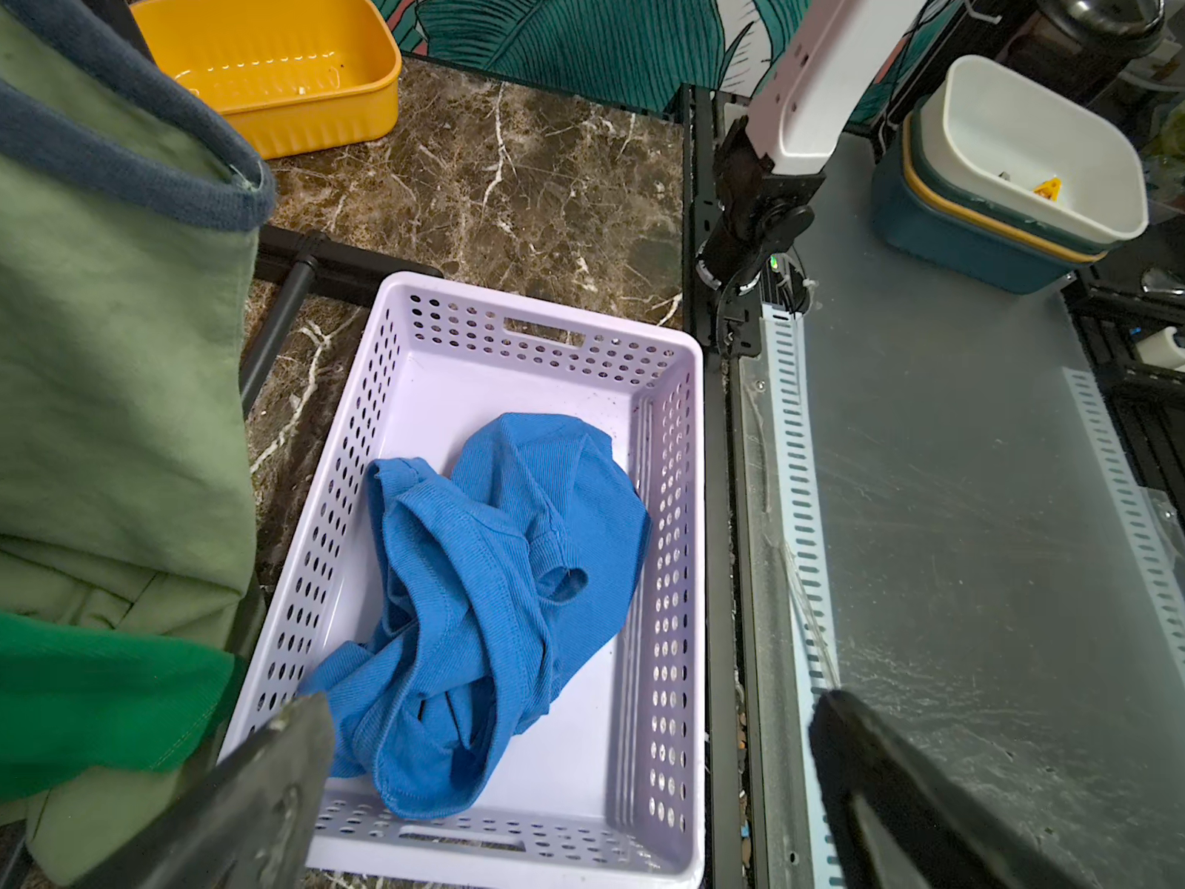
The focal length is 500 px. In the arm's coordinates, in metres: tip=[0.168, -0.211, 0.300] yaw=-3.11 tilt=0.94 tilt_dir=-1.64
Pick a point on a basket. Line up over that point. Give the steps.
Basket: at (590, 804)
Where the gripper would land: (514, 705)
Offset right in the picture ≈ 0.056 m
Offset up in the picture ≈ -0.057 m
Picture right, in the arm's axes = (cos(yaw), sin(yaw)) = (cos(-3.11), sin(-3.11)) = (-1.000, -0.032)
Picture up, in the arm's axes = (-sin(yaw), cos(yaw)) = (0.032, -1.000)
Move = offset right × picture right + offset up × picture up = 0.056 × (-1.000, -0.032) + (-0.057) × (0.032, -1.000) = (-0.058, 0.055) m
Goal = tip + move = (0.168, -0.211) + (-0.058, 0.055) = (0.110, -0.156) m
Distance to move = √((-0.058)² + 0.055²) = 0.080 m
Lined up already (within 0.02 m)? 0.080 ≥ 0.02, so no
